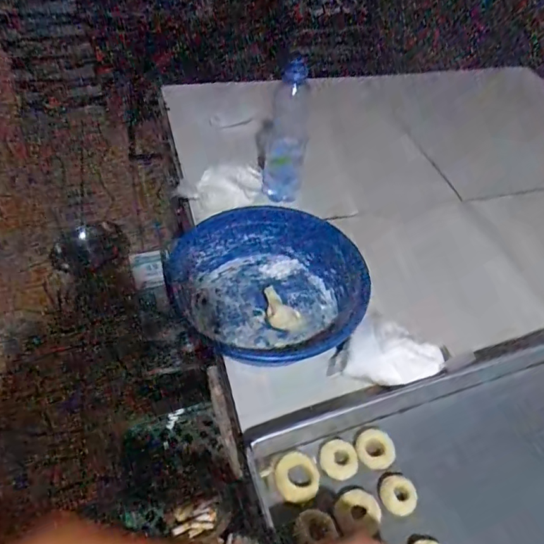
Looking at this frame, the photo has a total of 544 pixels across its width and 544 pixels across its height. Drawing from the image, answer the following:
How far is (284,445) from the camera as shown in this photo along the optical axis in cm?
54.5

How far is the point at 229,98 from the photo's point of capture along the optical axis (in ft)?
3.217

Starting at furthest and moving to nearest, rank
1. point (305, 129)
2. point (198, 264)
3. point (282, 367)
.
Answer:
1. point (305, 129)
2. point (198, 264)
3. point (282, 367)

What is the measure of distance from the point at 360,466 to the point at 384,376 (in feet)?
0.375

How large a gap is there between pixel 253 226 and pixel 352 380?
0.276 meters

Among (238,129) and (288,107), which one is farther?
(238,129)

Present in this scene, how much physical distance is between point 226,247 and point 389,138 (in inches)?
13.37

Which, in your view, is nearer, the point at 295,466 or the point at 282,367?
the point at 295,466

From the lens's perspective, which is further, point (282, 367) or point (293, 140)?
point (293, 140)

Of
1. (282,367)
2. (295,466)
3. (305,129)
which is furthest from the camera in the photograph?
(305,129)

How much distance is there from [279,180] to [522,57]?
419mm

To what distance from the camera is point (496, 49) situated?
2.387 ft

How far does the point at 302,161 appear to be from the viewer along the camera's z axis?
2.641 ft

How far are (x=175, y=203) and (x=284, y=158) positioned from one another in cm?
20.2

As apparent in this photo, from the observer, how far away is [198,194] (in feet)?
2.678

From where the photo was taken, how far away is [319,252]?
736mm

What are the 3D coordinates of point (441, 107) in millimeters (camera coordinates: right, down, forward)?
(275, -267, 775)

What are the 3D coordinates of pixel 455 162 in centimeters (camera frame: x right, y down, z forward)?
(31.6, -18.9, 82.5)

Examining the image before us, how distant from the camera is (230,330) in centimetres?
64.7

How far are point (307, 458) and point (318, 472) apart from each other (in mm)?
19

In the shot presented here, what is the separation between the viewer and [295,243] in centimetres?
74.0

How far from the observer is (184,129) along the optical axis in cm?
108.3

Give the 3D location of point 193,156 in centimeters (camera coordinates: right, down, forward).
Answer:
(-18.8, -27.7, 115.0)
